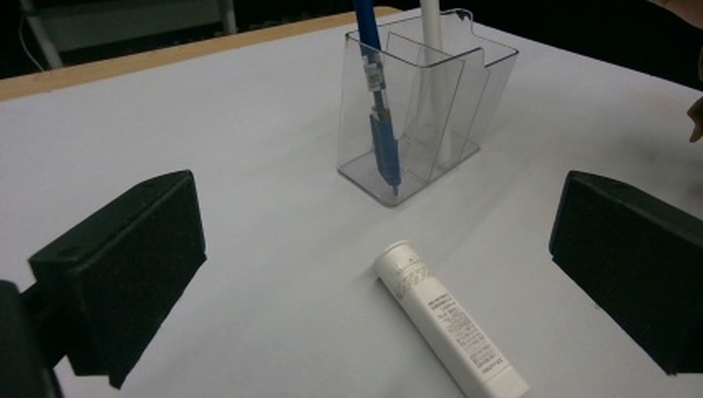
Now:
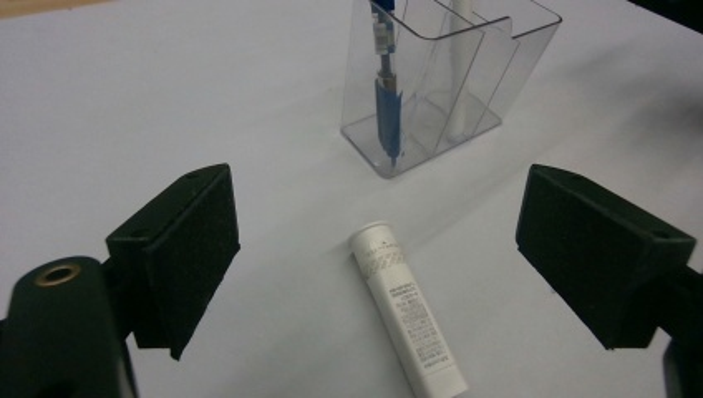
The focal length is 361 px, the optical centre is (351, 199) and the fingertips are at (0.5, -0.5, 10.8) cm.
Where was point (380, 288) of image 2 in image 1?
[417, 303]
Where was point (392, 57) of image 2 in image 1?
[383, 93]
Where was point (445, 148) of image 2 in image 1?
[438, 175]
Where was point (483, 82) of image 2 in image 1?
[463, 111]
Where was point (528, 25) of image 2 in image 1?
[494, 56]
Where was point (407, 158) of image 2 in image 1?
[406, 187]
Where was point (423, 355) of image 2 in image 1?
[478, 361]
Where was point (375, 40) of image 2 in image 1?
[367, 79]
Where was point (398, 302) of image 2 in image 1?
[439, 313]
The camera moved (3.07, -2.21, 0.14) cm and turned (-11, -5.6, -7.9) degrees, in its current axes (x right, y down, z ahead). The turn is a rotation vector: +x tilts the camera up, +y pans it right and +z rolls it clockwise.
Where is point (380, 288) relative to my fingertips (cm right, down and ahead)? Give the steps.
Match in image 1: (417, 303)
Lens distortion: small
Corrected for the turn = (417, 303) rotated by (11, 5.6, 7.9) degrees = (441, 243)
Parallax in x = 441 - 380 = 61 px
Pixels from centre = 441 - 351 = 90 px
Depth = (focal length * move right - pixels from centre * move ahead) / parallax = (361 * 3.07 - 90 * 0.14) / 61 = (1108.27 - 12.6) / 61 = 1095.67 / 61 = 18.0 cm
Right of the camera = (x - centre x) * depth / focal length = (380 - 351) * 18.0 / 361 = 1.4 cm
Down from the camera = (y - centre y) * depth / focal length = (288 - 199) * 18.0 / 361 = 4.4 cm
Offset = (right, down, depth) - fingertips = (1.4, 4.4, 18.0) - (0.5, -0.5, 10.8) = (0.9, 4.9, 7.2) cm
Between the fingers? no
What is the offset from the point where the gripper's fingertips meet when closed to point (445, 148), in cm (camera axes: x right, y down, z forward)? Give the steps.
Match in image 1: (438, 175)
Lens distortion: small
Corrected for the turn = (438, 175) rotated by (11, 5.6, 7.9) degrees = (487, 118)
Parallax in x = 487 - 445 = 42 px
Pixels from centre = 487 - 351 = 136 px
Depth = (focal length * move right - pixels from centre * move ahead) / parallax = (361 * 3.07 - 136 * 0.14) / 42 = (1108.27 - 19.04) / 42 = 1089.23 / 42 = 25.9 cm
Right of the camera = (x - centre x) * depth / focal length = (445 - 351) * 25.9 / 361 = 6.7 cm
Down from the camera = (y - centre y) * depth / focal length = (148 - 199) * 25.9 / 361 = -3.7 cm
Offset = (right, down, depth) - fingertips = (6.7, -3.7, 25.9) - (0.5, -0.5, 10.8) = (6.2, -3.2, 15.1) cm
Between the fingers? no
